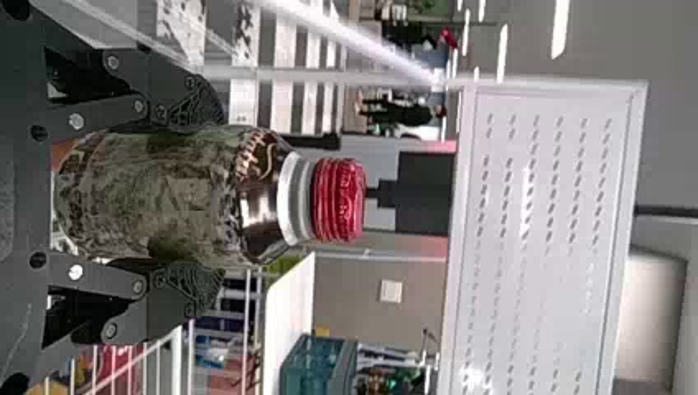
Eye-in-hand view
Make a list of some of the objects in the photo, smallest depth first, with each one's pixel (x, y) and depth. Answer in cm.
white perforated metal panel: [545, 173]; 39.3 cm
teal plastic crate: [315, 366]; 134.6 cm

